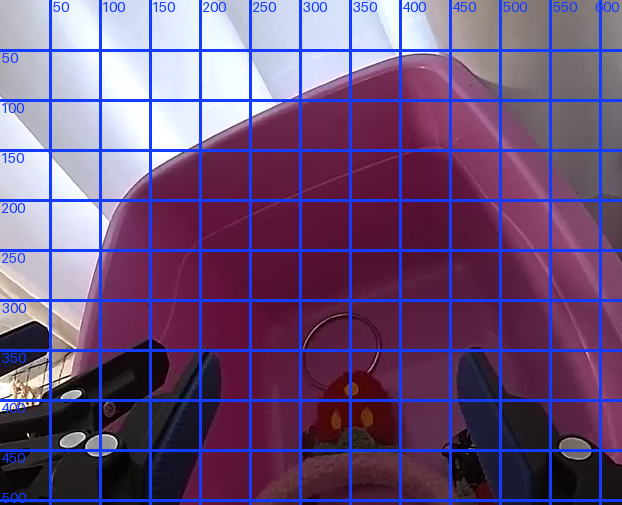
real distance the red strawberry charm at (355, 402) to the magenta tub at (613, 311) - 21.3 centimetres
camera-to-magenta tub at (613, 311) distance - 12.3 centimetres
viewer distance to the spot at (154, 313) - 28.8 centimetres
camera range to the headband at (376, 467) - 26.9 centimetres
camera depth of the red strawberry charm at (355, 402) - 30.5 centimetres
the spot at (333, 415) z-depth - 30.5 centimetres
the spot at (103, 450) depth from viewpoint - 7.3 centimetres
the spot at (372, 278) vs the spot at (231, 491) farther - The spot at (372, 278)
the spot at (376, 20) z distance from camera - 26.3 centimetres
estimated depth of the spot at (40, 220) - 34.4 centimetres
